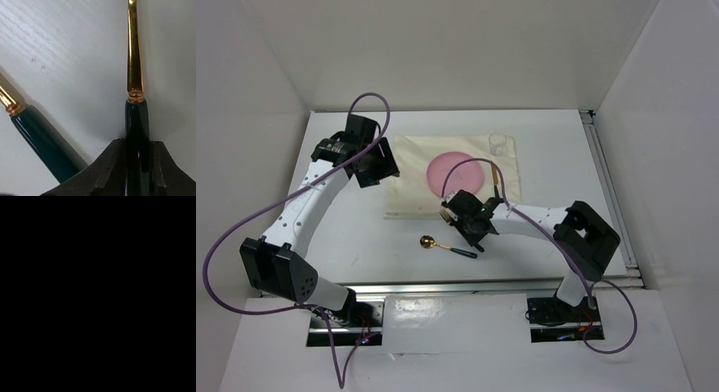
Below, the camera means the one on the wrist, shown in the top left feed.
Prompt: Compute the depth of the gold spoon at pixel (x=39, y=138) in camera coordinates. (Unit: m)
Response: 0.143 metres.

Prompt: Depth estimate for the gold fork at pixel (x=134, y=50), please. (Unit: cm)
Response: 12.3 centimetres.

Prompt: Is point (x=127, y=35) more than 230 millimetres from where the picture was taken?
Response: No.

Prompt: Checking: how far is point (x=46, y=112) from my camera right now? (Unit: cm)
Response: 14.6 centimetres.

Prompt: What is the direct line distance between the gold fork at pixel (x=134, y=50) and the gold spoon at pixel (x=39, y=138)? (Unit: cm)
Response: 6.3 centimetres.

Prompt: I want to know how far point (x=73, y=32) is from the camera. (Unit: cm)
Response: 12.6 centimetres.

